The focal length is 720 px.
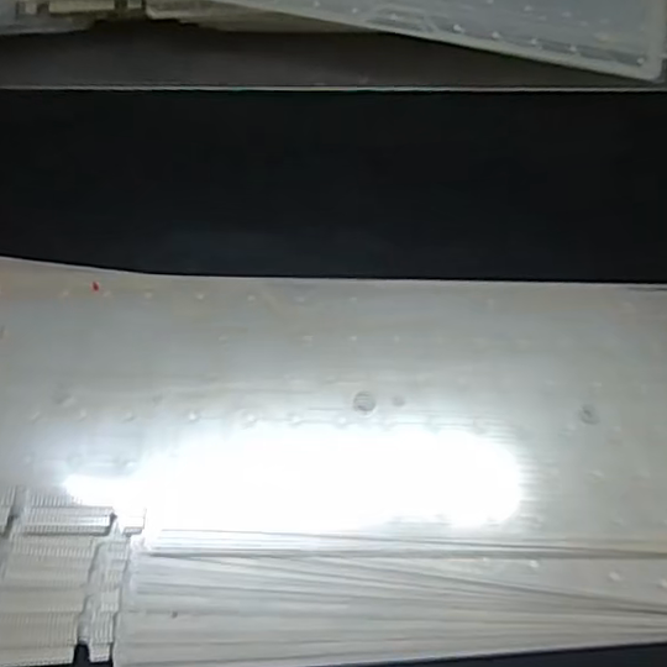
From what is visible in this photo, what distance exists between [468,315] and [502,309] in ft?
0.05

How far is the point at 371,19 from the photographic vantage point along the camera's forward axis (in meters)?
0.34

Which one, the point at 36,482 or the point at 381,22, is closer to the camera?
the point at 36,482

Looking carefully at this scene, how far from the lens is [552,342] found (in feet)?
1.03

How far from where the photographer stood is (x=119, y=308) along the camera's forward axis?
1.037ft

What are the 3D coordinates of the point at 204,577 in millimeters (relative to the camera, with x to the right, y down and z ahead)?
(-49, 92, 274)

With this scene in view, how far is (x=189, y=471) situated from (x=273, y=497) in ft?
0.11

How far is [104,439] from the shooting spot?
287mm

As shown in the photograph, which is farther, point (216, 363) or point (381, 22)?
point (381, 22)

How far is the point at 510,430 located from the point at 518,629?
7.4 centimetres

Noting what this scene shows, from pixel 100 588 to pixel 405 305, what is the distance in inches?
6.62

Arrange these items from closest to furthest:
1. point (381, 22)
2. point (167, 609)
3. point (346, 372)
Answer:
point (167, 609) → point (346, 372) → point (381, 22)

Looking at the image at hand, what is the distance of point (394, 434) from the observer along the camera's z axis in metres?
0.29

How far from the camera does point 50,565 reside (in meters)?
0.28

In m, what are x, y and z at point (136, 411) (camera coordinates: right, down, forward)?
(-0.081, 0.032, 0.292)

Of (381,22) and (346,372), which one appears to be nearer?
(346,372)

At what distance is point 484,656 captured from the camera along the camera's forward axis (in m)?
0.28

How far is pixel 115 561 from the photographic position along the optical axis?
276 mm

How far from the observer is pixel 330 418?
0.966 ft

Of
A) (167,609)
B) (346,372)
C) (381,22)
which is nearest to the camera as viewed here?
(167,609)

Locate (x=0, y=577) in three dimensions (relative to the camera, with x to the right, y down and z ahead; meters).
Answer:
(-0.129, 0.094, 0.276)

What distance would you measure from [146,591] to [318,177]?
0.20 meters

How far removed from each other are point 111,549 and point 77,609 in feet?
0.08
